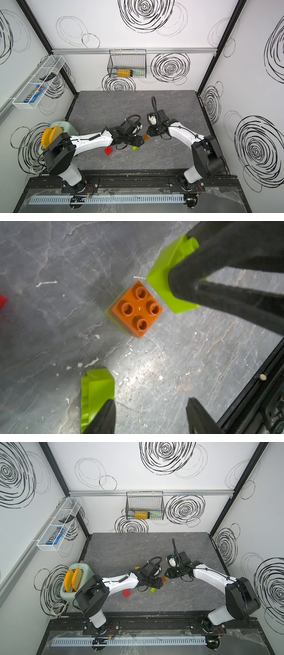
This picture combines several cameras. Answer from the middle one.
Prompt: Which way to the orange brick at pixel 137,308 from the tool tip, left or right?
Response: Left.

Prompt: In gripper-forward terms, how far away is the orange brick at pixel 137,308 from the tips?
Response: About 47 mm.

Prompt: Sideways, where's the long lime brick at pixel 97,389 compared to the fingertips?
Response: Left by 40 mm.

